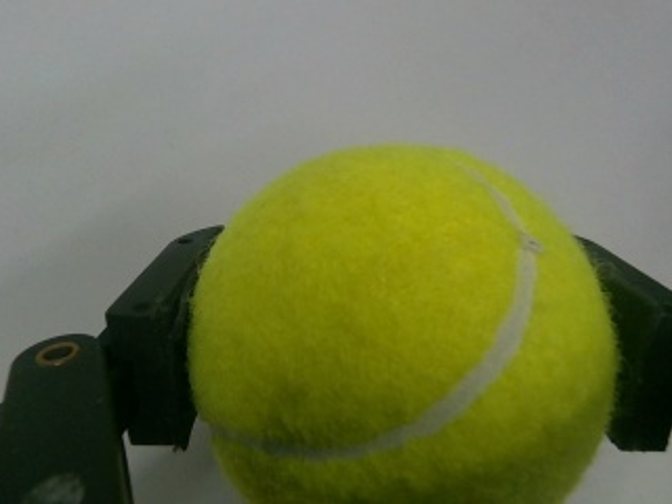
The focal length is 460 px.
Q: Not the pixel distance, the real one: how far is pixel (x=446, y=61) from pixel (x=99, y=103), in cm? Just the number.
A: 14.0
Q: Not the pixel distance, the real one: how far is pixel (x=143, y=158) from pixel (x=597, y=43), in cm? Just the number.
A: 22.5
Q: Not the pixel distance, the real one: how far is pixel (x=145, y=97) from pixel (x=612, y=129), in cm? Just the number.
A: 19.9
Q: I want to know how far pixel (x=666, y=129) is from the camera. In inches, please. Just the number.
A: 8.6
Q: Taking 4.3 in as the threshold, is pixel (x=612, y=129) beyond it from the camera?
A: Yes.
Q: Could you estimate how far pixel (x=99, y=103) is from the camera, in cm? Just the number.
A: 15.2
